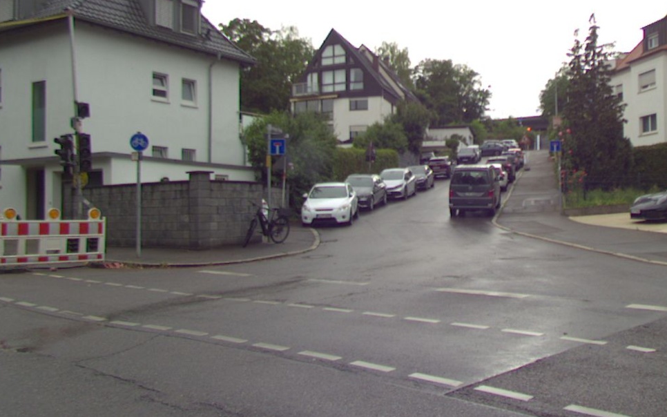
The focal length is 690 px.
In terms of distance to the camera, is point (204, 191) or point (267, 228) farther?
point (267, 228)

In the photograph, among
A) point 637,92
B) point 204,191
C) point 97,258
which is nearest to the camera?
point 97,258

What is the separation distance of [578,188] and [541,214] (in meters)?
2.87

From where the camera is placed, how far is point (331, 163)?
96.9ft

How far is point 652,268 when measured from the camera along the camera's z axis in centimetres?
1166

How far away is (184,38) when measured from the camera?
96.1ft

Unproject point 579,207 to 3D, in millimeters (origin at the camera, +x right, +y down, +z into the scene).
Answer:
(9553, -23, 25753)

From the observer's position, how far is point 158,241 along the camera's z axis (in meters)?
19.0

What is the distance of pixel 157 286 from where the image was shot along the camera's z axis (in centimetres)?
1264

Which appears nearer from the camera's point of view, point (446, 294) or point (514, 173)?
point (446, 294)

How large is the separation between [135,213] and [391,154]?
27620 millimetres

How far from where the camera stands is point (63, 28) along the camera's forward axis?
26.1 metres

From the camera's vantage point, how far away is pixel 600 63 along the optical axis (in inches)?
1208

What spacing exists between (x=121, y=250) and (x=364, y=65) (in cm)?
5758

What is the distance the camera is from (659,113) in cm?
4133

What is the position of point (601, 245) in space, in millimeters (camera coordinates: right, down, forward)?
(6673, 908, 16504)

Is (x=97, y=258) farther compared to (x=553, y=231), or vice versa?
(x=553, y=231)

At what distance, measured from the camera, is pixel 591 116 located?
100 feet

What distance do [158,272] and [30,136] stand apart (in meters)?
14.7

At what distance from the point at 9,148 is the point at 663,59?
1419 inches

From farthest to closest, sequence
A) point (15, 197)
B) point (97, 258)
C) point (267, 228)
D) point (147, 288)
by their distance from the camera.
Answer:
point (15, 197)
point (267, 228)
point (97, 258)
point (147, 288)

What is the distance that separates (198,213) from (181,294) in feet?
21.7

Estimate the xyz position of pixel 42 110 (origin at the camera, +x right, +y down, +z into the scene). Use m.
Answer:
(-10.85, -3.64, 27.87)
